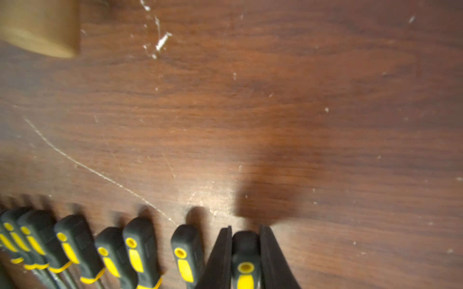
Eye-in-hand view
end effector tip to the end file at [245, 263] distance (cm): 1.9
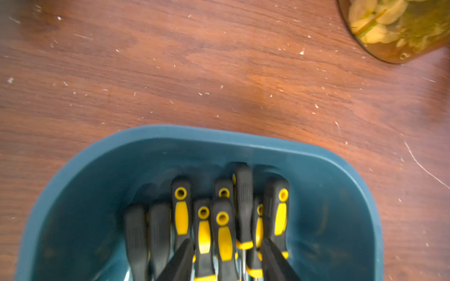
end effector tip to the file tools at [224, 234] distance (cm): 1.5
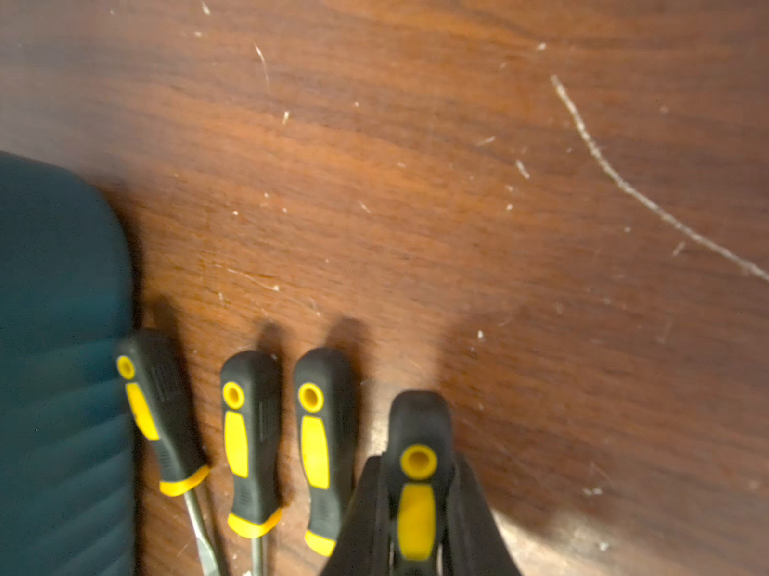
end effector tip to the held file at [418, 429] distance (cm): 3.3
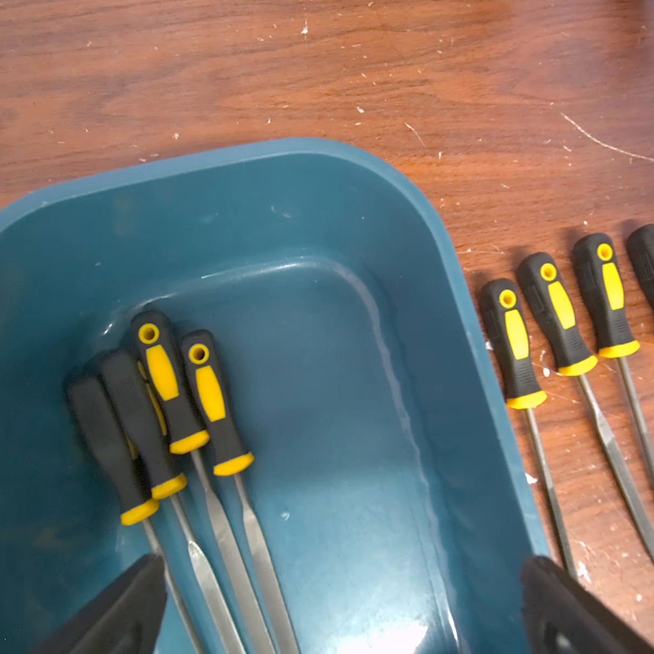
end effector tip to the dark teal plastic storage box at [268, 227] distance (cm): 12.9
